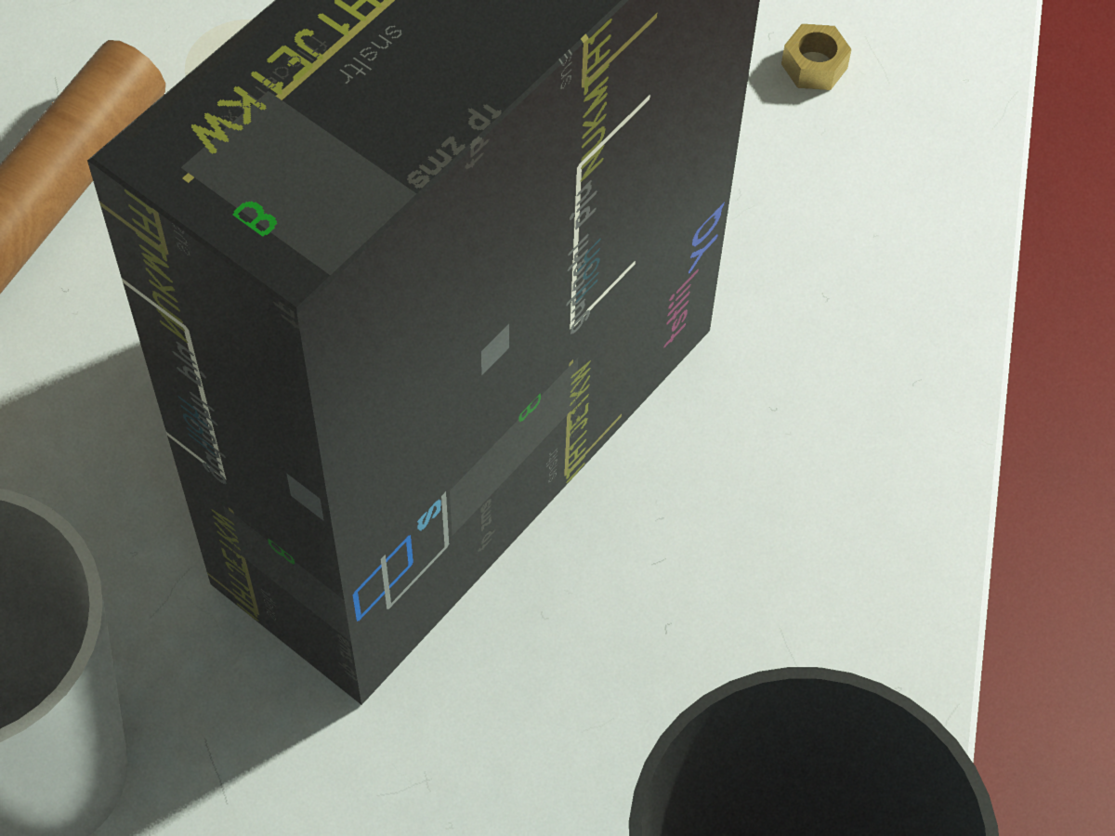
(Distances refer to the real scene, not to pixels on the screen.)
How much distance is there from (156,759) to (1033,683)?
3.568 feet

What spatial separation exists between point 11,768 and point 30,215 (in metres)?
0.211

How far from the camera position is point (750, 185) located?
2.215ft

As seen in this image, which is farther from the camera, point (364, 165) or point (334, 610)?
point (334, 610)

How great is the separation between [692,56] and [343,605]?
0.528ft

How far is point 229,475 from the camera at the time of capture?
0.514 m

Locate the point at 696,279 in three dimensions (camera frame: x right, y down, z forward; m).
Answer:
(0.040, -0.040, 0.604)

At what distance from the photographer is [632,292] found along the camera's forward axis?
565mm

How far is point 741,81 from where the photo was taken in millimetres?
538

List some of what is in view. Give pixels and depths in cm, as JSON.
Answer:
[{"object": "box", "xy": [416, 283], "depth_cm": 44.7}]

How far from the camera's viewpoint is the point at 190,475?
0.536 metres

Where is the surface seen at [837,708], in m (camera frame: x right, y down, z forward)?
(0.068, 0.070, 0.507)

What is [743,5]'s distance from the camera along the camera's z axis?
50.8 cm

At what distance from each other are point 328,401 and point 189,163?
5.8 centimetres

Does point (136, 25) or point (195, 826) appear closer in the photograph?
point (195, 826)

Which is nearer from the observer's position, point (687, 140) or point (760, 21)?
point (687, 140)

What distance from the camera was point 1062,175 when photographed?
1.788m

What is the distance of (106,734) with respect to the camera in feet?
1.722
